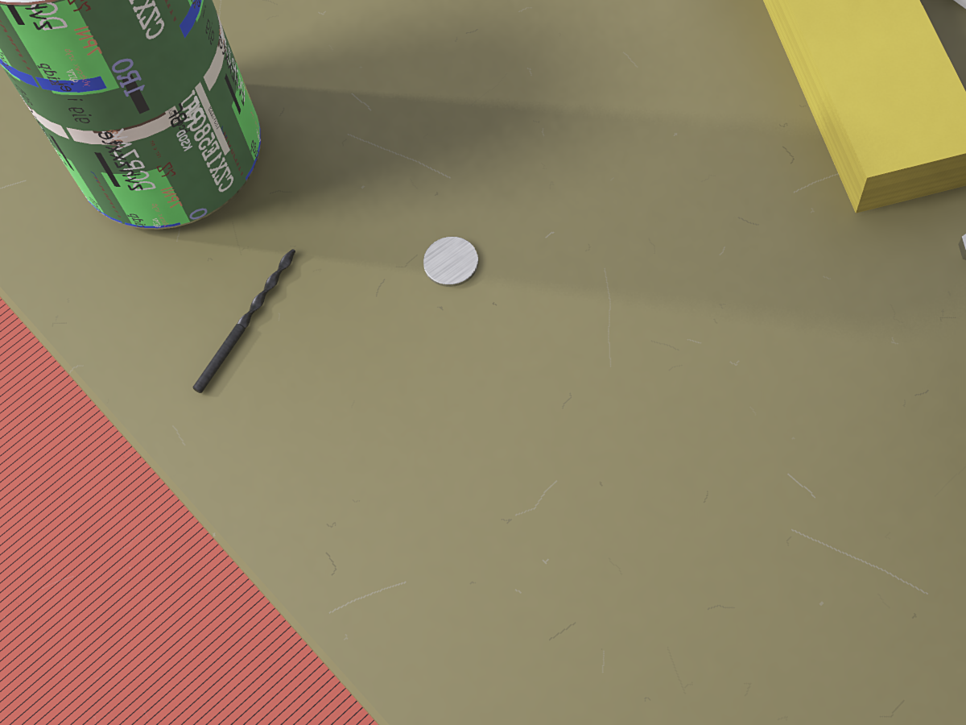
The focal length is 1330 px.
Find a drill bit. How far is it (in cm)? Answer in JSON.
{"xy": [241, 326], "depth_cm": 43.3}
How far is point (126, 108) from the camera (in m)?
0.393
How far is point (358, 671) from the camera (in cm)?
38.4
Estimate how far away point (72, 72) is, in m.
0.375
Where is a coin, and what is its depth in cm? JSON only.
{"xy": [451, 261], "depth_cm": 43.9}
